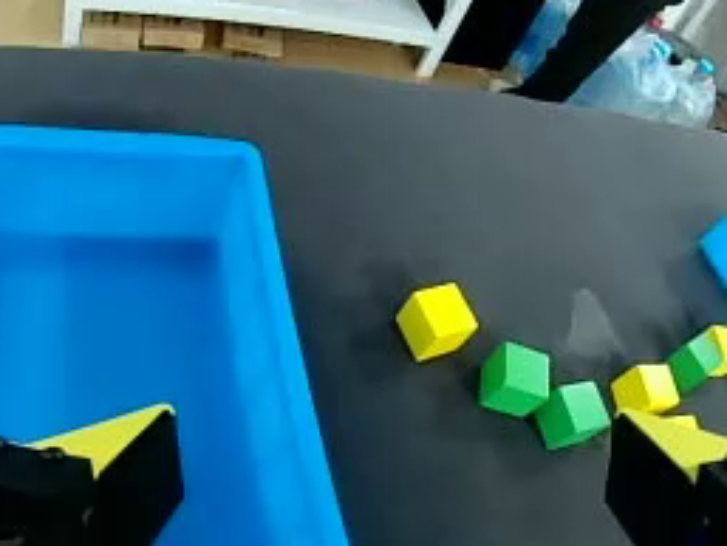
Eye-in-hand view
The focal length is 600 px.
the point at (414,533) or the point at (425,306) farther away	the point at (425,306)
the point at (207,519) z distance from camera	0.245 metres
the point at (527,298) to the point at (207,519) straight line	0.255 metres
the point at (683,91) depth from viewpoint	1.656 metres
the point at (652,273) compared to the point at (527,298), nearer	the point at (527,298)
viewer distance to the point at (321,162)	0.401 metres
